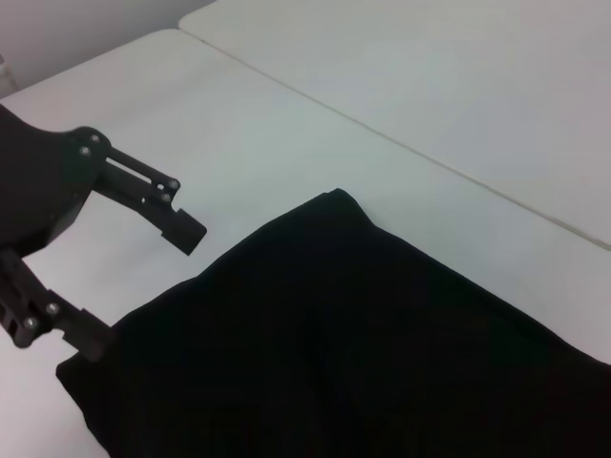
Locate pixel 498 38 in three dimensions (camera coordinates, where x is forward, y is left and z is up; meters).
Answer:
(0.584, -0.188, 0.192)

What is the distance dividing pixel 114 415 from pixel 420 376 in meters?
0.178

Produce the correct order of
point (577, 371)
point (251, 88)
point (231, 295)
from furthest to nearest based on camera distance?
point (251, 88)
point (231, 295)
point (577, 371)

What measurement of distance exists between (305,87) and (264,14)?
0.637ft

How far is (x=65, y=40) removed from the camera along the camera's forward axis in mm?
762

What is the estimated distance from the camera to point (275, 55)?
2.096 feet

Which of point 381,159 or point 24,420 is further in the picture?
point 381,159

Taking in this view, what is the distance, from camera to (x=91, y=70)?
686mm

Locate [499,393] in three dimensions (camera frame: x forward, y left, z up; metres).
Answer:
(0.309, -0.100, -0.086)

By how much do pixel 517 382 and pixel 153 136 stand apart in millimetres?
397

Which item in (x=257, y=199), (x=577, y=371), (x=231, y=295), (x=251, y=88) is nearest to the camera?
(x=577, y=371)

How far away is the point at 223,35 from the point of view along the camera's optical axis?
0.698 m

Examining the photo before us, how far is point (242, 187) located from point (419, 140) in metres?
0.153

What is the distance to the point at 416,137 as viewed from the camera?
19.26 inches

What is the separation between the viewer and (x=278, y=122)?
541 mm

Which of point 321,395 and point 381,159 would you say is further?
point 381,159

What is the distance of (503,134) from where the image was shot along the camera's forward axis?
0.474 m

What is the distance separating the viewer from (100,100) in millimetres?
628

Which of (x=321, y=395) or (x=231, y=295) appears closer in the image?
(x=321, y=395)

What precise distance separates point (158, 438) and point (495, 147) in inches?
12.81

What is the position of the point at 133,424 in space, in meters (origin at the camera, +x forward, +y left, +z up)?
(0.332, 0.101, -0.110)

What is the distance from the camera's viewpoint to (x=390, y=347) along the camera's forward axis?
0.339 m

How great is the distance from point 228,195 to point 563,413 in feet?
0.954
